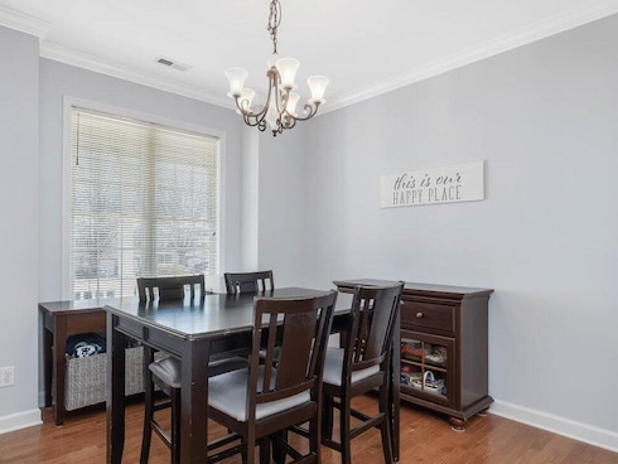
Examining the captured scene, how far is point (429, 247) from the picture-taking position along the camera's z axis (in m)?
3.45

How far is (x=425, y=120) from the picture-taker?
11.5ft

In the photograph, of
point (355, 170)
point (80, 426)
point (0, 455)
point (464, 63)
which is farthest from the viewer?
point (355, 170)

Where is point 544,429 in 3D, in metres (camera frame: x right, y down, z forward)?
(1.53, 1.29, 2.80)

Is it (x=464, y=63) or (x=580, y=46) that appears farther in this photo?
(x=464, y=63)

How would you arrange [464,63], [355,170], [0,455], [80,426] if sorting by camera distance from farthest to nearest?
1. [355,170]
2. [464,63]
3. [80,426]
4. [0,455]

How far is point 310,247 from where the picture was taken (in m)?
4.41

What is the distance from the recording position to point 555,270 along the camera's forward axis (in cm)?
281

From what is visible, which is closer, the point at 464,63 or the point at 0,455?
the point at 0,455

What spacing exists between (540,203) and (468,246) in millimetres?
560

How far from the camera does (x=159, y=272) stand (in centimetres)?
358

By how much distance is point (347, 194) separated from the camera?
407cm

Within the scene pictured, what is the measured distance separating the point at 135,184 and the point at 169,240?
570mm

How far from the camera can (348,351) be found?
193 cm

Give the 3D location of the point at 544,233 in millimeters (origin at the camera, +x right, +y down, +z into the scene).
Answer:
(1537, 17, 2866)

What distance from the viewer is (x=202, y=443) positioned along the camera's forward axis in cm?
150

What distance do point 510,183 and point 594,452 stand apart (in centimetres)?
172

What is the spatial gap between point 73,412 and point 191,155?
2.36 metres

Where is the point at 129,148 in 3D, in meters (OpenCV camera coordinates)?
(-1.54, -0.71, 3.44)

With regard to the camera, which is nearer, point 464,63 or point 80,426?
point 80,426

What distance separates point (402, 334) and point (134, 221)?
2.37 m

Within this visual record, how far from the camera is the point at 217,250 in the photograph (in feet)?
13.2

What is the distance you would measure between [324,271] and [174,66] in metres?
2.35
